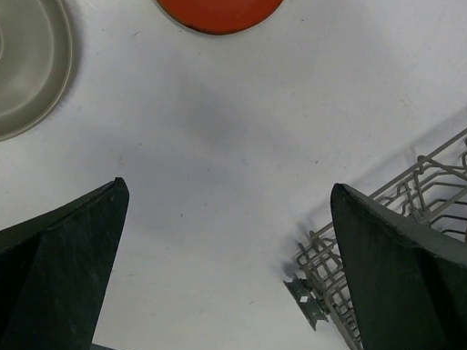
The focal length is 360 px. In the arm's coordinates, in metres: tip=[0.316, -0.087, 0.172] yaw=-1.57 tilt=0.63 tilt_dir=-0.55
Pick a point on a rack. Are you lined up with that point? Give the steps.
Rack: at (439, 194)
Where the gripper would land if lowered straight down: (165, 103)
Gap right in the picture ≈ 0.324 m
Gap up in the picture ≈ -0.134 m
Picture right, in the arm's axes = (cos(yaw), sin(yaw)) = (cos(-1.57), sin(-1.57)) = (0.001, -1.000)
Picture up, in the arm's axes = (-sin(yaw), cos(yaw)) = (1.000, 0.001)
Move = gap right × picture right + gap up × picture up = 0.324 × (0.001, -1.000) + (-0.134) × (1.000, 0.001) = (-0.134, -0.324) m
Goal = tip + move = (0.316, -0.087) + (-0.134, -0.324) = (0.182, -0.411) m
Length of the move = √((-0.134)² + (-0.324)²) = 0.351 m
Lined up (within 0.02 m)? 0.351 ≥ 0.02, so no
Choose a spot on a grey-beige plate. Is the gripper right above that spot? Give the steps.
Grey-beige plate: at (12, 28)
Where the gripper would land if lowered straight down: (165, 103)
Gap right in the picture ≈ -0.098 m
Gap up in the picture ≈ 0.059 m
Picture right, in the arm's axes = (cos(yaw), sin(yaw)) = (cos(-1.57), sin(-1.57)) = (0.001, -1.000)
Picture up, in the arm's axes = (-sin(yaw), cos(yaw)) = (1.000, 0.001)
Move = gap right × picture right + gap up × picture up = -0.098 × (0.001, -1.000) + 0.059 × (1.000, 0.001) = (0.059, 0.098) m
Goal = tip + move = (0.316, -0.087) + (0.059, 0.098) = (0.375, 0.011) m
Length of the move = √(0.059² + 0.098²) = 0.114 m
Lined up (within 0.02 m)? 0.114 ≥ 0.02, so no
